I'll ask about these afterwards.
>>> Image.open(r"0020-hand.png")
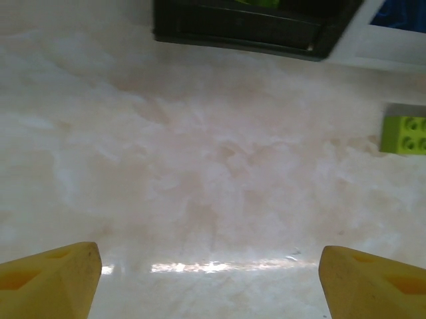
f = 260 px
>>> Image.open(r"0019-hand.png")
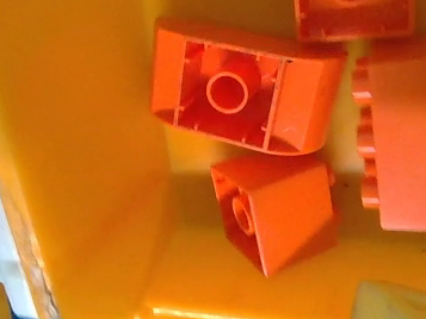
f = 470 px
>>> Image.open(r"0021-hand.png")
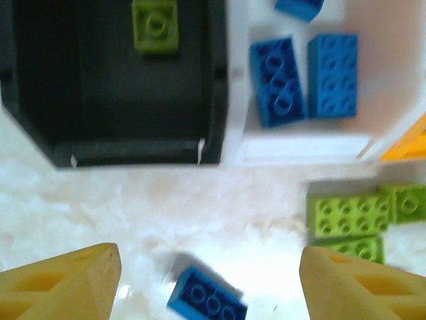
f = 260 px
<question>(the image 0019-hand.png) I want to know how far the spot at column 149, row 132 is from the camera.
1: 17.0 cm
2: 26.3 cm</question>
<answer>1: 17.0 cm</answer>
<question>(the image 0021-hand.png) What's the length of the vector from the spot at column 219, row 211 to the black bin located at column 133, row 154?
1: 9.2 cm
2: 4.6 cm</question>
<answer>1: 9.2 cm</answer>
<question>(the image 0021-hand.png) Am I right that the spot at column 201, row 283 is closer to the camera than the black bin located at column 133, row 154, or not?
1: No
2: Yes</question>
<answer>1: No</answer>
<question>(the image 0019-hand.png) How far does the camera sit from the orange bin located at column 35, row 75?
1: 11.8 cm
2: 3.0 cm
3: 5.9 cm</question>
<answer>1: 11.8 cm</answer>
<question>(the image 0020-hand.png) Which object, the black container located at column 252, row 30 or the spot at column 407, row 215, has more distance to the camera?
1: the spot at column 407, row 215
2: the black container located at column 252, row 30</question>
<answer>1: the spot at column 407, row 215</answer>
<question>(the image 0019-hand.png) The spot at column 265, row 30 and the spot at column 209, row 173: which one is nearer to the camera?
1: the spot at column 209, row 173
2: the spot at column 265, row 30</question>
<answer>2: the spot at column 265, row 30</answer>
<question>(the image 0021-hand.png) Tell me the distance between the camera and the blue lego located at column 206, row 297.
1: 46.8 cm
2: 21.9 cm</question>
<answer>2: 21.9 cm</answer>
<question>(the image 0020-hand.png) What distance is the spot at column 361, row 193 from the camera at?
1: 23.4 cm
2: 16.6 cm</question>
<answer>1: 23.4 cm</answer>
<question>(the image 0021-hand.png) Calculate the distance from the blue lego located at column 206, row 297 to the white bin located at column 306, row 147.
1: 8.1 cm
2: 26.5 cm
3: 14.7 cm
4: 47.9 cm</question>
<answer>3: 14.7 cm</answer>
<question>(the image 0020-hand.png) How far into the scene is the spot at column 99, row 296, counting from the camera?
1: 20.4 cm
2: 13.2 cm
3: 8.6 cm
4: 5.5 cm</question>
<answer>1: 20.4 cm</answer>
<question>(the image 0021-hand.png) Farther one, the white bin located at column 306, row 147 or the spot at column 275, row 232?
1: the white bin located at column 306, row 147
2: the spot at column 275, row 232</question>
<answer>2: the spot at column 275, row 232</answer>
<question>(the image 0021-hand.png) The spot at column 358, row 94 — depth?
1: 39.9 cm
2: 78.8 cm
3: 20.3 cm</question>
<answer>3: 20.3 cm</answer>
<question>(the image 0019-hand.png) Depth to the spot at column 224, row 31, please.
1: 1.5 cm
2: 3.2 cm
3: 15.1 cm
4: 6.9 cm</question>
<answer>3: 15.1 cm</answer>
